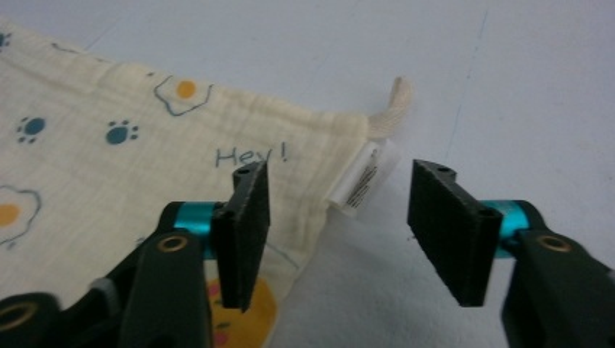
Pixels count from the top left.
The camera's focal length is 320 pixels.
Not the length, the width: how wide is the small white label? In cm, please. Answer in JSON.
Answer: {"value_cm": 1.5}
Camera-to-small white label range? In cm, please. Answer in JSON.
Answer: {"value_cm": 13.8}
